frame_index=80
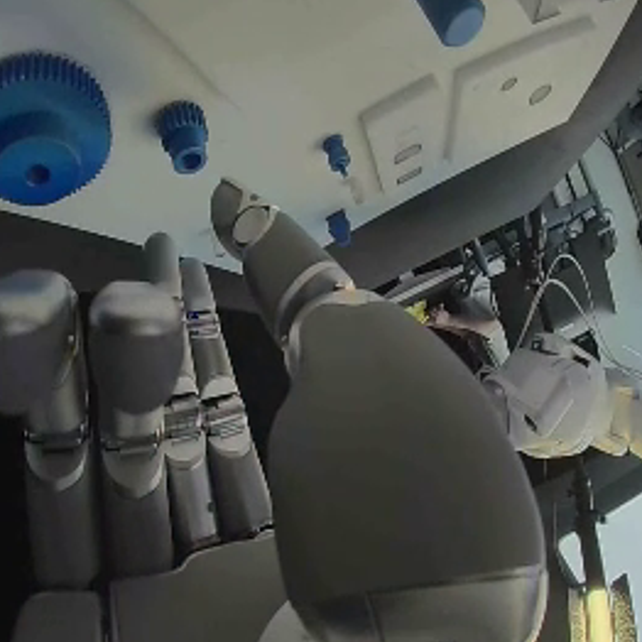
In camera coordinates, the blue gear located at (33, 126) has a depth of 7.5 centimetres.
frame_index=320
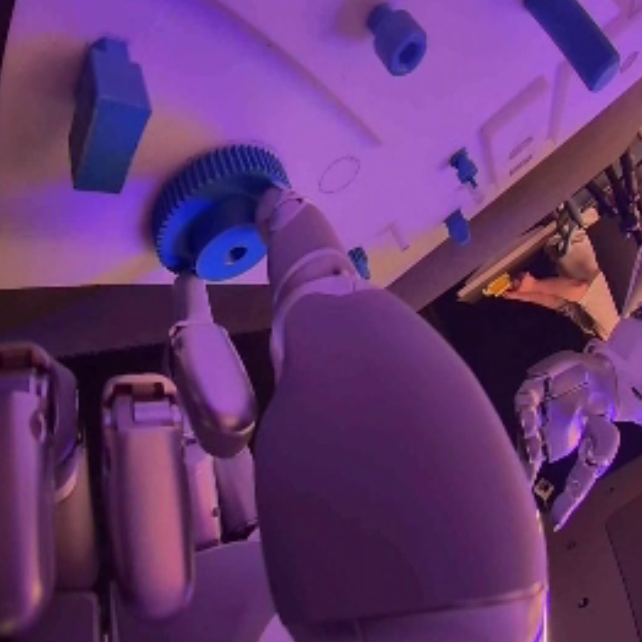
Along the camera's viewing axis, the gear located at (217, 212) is 11.2 centimetres out.
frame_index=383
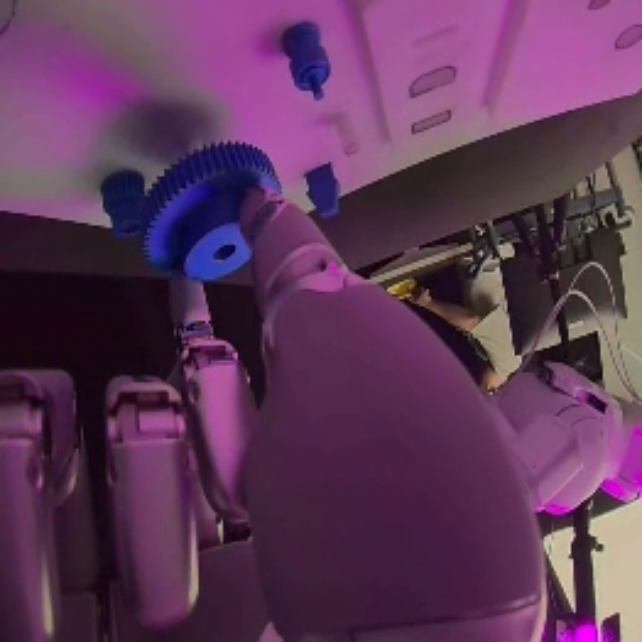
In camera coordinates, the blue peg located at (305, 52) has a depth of 9.8 centimetres.
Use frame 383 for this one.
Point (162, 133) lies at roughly 12.1 centimetres from the camera.
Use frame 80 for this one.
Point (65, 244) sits 16.9 centimetres from the camera.
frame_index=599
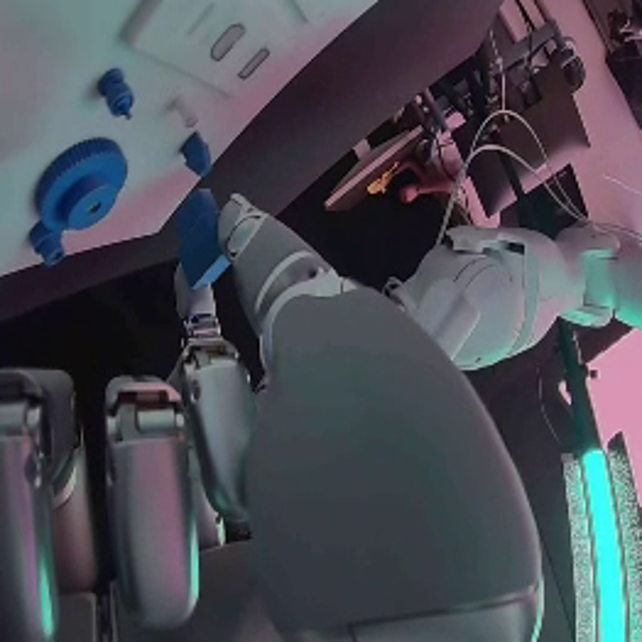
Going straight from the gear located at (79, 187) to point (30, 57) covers 7.8 centimetres.
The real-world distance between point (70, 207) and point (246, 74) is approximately 13.0 centimetres.
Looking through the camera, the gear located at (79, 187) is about 14.9 centimetres away.
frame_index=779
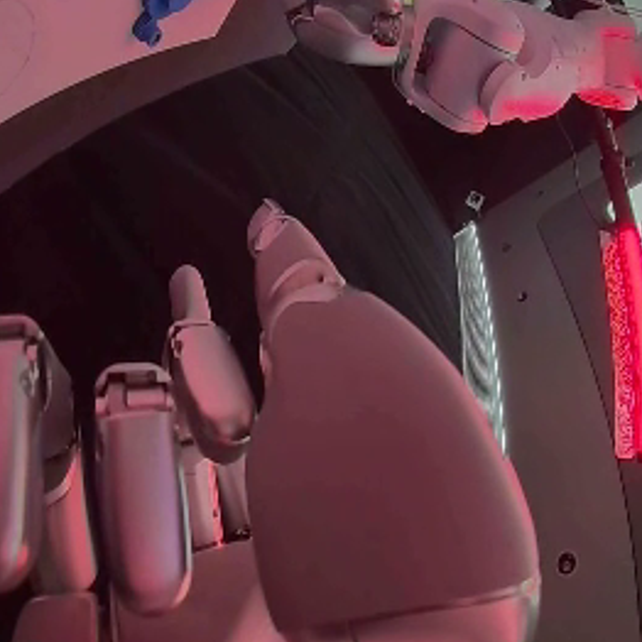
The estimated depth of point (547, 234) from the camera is 197.7 centimetres.
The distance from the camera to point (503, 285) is 203.9 centimetres.
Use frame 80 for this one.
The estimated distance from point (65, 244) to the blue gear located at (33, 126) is 11.8 centimetres.
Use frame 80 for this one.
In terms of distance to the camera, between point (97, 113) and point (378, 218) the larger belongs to point (378, 218).
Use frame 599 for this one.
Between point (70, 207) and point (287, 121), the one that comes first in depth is point (70, 207).
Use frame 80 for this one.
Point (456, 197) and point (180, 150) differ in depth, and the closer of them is point (180, 150).
